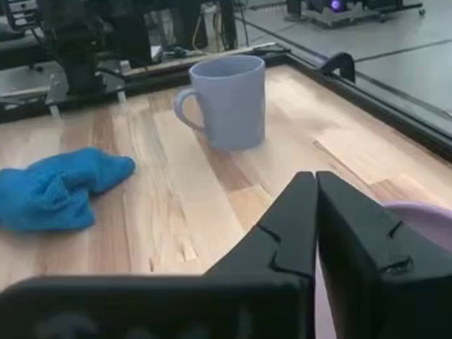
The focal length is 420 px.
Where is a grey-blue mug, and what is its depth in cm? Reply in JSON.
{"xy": [227, 88], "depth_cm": 46.3}
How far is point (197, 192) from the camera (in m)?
0.433
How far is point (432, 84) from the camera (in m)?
3.010
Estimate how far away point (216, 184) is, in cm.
44.3
